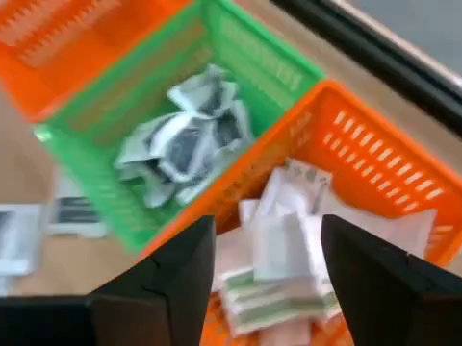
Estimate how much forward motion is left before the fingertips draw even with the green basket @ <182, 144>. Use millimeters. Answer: 120 millimeters.
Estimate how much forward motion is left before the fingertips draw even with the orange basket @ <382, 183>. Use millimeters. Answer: 95 millimeters.
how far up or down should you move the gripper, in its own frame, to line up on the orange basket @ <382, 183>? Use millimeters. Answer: Down by 23 millimeters.
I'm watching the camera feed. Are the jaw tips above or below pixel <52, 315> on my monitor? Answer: Above.
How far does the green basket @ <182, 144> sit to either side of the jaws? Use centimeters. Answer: Left by 5.4 centimeters.
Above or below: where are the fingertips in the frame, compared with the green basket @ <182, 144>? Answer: Below.
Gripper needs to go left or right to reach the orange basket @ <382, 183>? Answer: Right.
